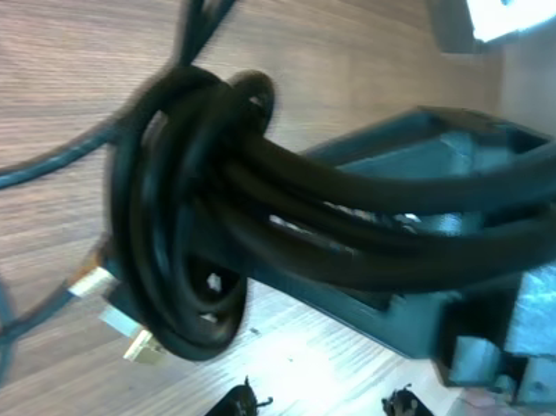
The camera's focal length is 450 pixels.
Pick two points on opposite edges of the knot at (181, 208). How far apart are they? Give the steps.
Real span ≈ 6.8 cm
Edges: (163, 343), (201, 69)
Span in the image = √((201 - 163)² + (343 - 69)²) = 277 px
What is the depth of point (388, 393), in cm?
53.6
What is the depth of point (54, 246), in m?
0.243
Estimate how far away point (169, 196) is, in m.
0.098
